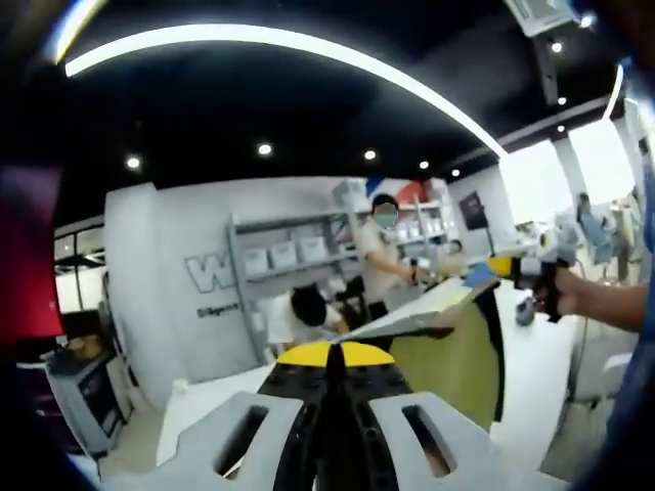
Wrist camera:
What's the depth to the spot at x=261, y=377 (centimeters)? 76.9 cm or so.
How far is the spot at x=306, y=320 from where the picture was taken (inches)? Its depth is about 48.8 in.
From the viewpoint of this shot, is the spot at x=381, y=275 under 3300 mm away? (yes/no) yes
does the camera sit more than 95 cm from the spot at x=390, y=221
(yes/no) yes
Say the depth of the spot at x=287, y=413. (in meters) It's roughly 0.051 m from the lens.
